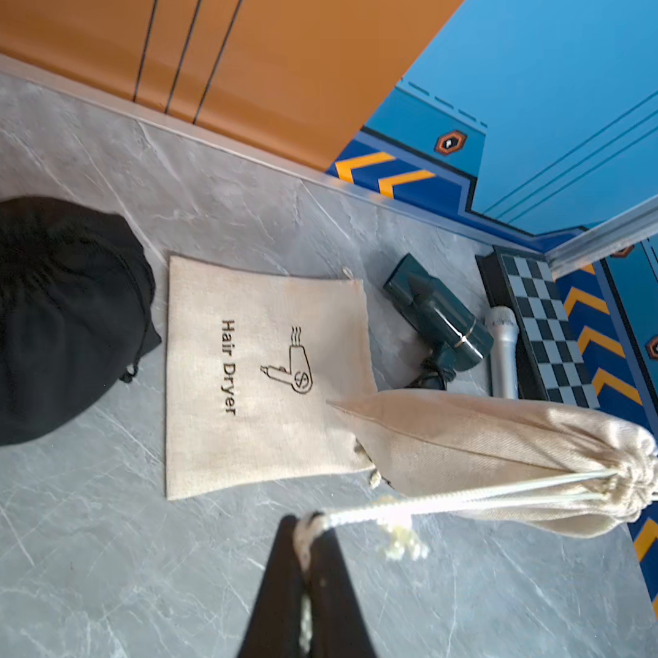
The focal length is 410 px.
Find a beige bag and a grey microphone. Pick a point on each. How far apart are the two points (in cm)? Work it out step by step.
Beige bag: at (268, 338), depth: about 45.0 cm
Grey microphone: at (501, 320), depth: about 62.8 cm
Gap in the image plane: about 33.9 cm
Depth gap = 62.8 - 45.0 = 17.8 cm
Distance = sqrt(gap in the image plane^2 + depth gap^2) = sqrt(33.9^2 + 17.8^2) = 38.3 cm
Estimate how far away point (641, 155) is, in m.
0.647
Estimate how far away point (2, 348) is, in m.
0.182
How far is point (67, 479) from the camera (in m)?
0.320
